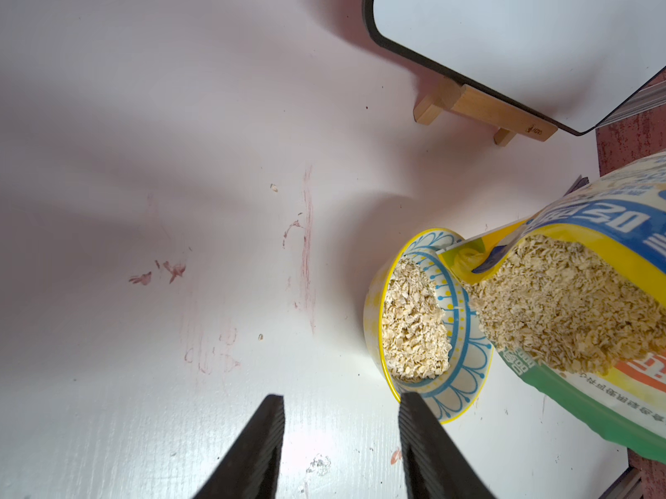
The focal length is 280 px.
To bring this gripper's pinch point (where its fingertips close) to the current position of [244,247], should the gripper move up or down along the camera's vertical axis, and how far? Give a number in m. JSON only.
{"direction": "up", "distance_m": 0.051}

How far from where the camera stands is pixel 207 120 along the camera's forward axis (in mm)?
171

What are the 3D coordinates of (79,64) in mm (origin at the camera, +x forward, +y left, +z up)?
(142, 124, 85)

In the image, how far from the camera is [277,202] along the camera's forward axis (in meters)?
0.189

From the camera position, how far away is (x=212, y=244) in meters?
0.165

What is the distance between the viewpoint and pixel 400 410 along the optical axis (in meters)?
0.098

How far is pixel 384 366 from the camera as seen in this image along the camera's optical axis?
152mm

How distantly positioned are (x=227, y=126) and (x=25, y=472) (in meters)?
0.178

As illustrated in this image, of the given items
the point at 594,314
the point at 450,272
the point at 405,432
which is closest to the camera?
the point at 405,432

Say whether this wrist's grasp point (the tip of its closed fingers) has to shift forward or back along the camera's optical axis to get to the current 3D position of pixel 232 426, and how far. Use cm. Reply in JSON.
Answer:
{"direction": "forward", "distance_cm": 6.7}

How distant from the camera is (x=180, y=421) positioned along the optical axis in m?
0.150

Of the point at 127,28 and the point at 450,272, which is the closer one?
the point at 127,28

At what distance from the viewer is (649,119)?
60.0cm

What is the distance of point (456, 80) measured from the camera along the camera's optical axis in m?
0.225

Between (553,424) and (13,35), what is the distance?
59.8 centimetres

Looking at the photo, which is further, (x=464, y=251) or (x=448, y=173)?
(x=448, y=173)

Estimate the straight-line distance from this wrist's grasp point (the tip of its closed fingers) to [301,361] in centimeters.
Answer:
9.8

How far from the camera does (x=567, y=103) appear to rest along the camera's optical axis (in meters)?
0.311

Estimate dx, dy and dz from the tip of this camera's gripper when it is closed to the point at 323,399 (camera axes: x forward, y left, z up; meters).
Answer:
(0.100, 0.010, -0.048)

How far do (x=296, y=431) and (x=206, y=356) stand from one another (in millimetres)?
76

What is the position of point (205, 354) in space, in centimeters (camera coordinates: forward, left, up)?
(15.9, 7.1, -5.5)

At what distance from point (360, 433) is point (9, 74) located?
0.272 metres

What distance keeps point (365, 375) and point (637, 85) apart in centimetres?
46.4

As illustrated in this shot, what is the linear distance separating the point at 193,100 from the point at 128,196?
0.212ft

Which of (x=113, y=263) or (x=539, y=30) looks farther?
(x=539, y=30)

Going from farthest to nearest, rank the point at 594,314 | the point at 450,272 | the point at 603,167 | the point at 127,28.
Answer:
the point at 603,167
the point at 450,272
the point at 127,28
the point at 594,314

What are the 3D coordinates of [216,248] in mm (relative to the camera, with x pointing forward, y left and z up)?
(166, 68, 0)
